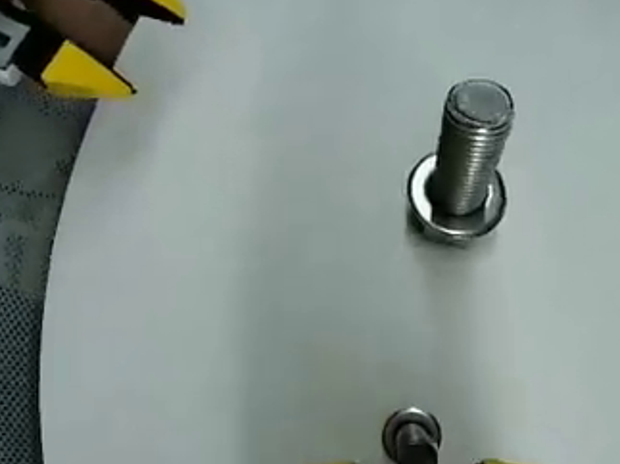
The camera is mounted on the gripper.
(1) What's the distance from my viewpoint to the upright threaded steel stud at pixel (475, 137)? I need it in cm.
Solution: 10.1 cm
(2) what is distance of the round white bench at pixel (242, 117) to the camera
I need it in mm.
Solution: 204 mm
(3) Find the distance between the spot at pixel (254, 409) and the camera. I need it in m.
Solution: 0.144 m
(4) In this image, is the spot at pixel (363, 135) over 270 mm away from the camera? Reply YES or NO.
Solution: NO
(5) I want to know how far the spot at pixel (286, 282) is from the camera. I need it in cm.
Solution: 16.1 cm
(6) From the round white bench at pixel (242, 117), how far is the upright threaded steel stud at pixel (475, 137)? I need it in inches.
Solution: 5.3 in
